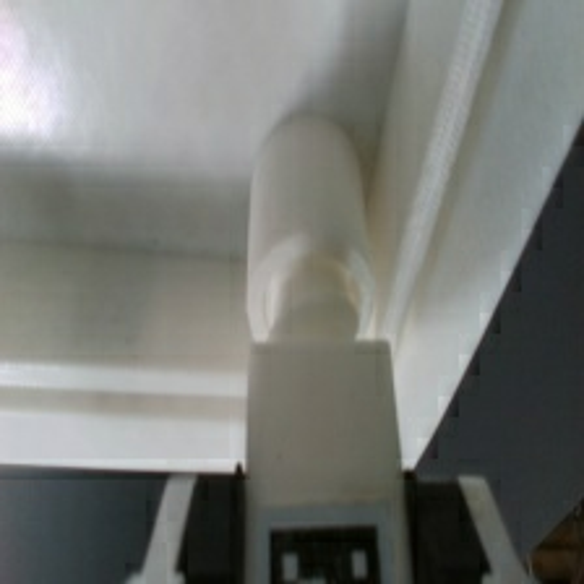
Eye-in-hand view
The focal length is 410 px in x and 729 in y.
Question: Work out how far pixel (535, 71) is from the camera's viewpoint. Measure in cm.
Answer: 8.0 centimetres

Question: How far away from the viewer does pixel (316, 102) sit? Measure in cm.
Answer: 11.1 centimetres

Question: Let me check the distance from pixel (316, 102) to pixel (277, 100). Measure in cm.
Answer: 1.1 centimetres

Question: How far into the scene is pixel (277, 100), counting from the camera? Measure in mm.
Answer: 110 millimetres

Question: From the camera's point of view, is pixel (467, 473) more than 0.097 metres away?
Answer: Yes

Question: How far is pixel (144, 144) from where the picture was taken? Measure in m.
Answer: 0.114 metres

